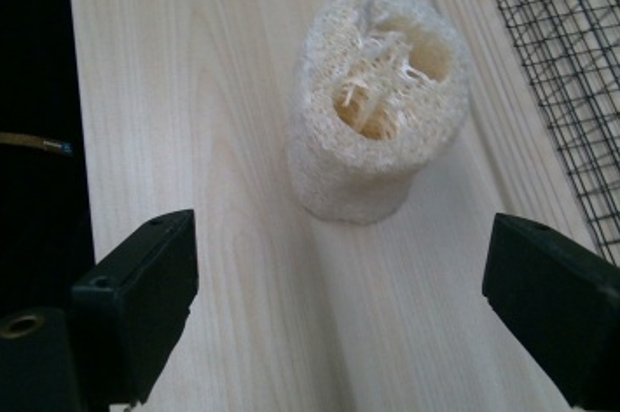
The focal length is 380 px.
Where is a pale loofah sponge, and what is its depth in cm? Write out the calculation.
Position in the image: (379, 109)
Edges: (294, 99), (462, 120)
Size in the image = sqrt((462 - 294)^2 + (120 - 99)^2) = 169 px
Real size ≈ 5.6 cm
Depth = focal length * real size / size in the image = 380 * 5.6 / 169 = 12.6 cm
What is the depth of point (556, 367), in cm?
7.5
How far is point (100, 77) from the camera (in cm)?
20.7
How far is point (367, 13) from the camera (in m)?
0.122
